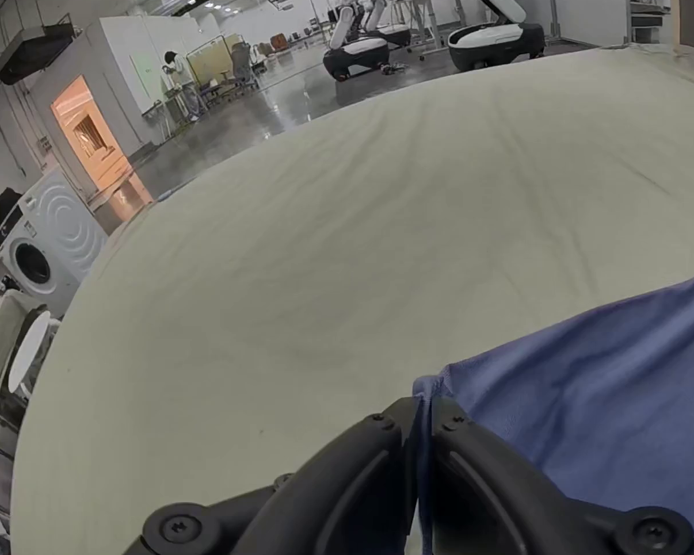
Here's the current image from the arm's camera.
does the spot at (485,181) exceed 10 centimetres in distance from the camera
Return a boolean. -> true
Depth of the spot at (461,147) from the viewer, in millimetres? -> 394 millimetres
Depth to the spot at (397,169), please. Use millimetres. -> 408 millimetres
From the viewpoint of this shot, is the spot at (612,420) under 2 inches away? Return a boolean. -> false
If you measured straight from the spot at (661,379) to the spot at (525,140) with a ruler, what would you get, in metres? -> 0.352 metres
